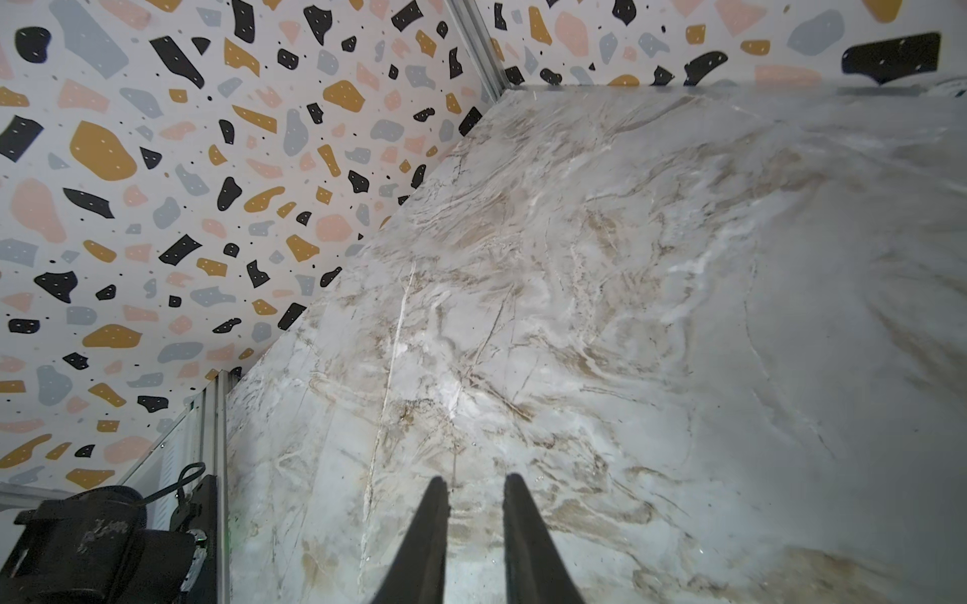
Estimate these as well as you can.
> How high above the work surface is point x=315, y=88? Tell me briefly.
It's 7.5 inches up.
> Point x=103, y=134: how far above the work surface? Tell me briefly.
It's 12.1 inches up.
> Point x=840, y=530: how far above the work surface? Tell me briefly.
It's 0.0 inches up.
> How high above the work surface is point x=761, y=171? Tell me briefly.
Its height is 0.0 inches.
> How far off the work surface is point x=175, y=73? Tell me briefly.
Its height is 11.9 inches.
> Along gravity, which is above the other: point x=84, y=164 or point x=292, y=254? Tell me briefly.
It's point x=84, y=164.
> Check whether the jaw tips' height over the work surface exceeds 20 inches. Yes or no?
No
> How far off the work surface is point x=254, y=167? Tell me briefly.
It's 6.8 inches up.
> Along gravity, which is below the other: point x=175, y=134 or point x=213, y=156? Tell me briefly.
Point x=213, y=156 is lower.
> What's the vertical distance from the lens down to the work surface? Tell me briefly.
It's 10.4 inches up.
